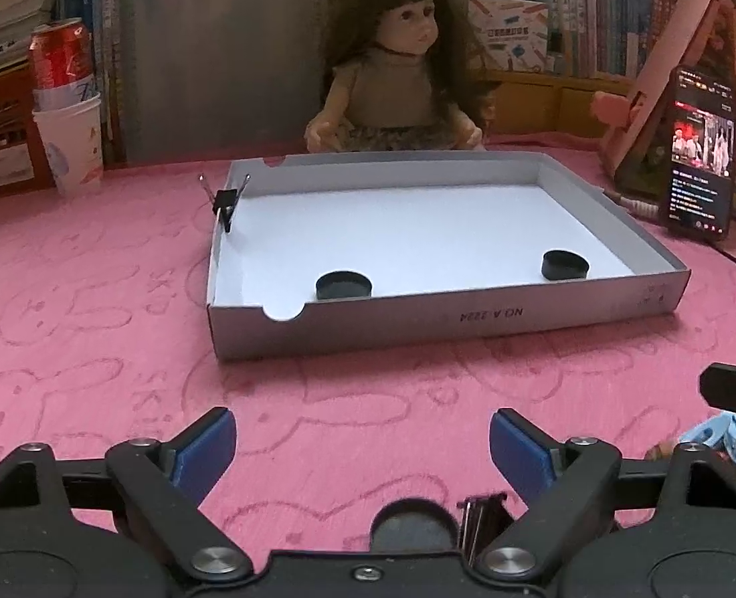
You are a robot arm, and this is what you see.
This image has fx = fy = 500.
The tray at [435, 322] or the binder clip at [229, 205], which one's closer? the tray
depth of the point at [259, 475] 19.9 centimeters
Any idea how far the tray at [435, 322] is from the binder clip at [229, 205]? 17.2 centimeters
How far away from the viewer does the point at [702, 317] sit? 30.2 centimeters
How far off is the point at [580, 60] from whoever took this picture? 59.5 centimeters
